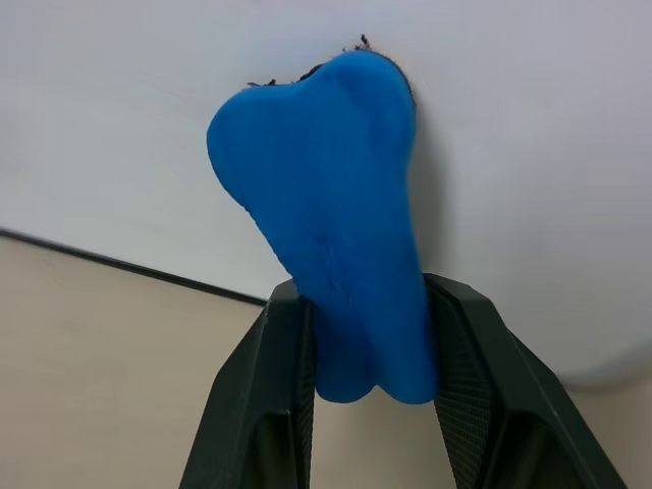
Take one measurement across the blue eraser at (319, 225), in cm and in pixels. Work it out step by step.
Actual size ≈ 6.6 cm
Opposite edges: (307, 78), (334, 401)
Size in the image = √((334 - 307)² + (401 - 78)²) = 324 px
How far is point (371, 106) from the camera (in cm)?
6.8
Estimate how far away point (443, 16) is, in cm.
7.0
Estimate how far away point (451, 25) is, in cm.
7.1
